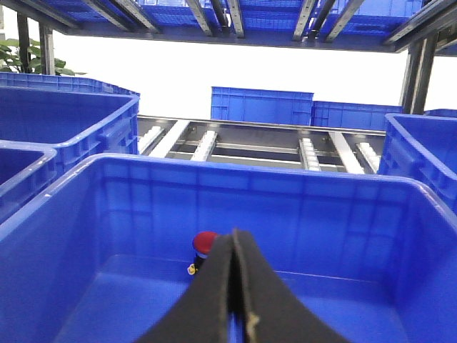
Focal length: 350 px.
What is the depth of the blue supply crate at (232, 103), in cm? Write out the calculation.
Physical span: about 36.3 cm
Edges: (211, 103), (311, 109)
Span in the image = sqrt((311 - 211)^2 + (109 - 103)^2) = 100 px
Distance from the camera = focal length * physical span / span in the image = 350 * 36.3 / 100 = 127.0 cm
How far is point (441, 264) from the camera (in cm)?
35.1
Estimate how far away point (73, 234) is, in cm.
40.7
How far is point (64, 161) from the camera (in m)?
0.49
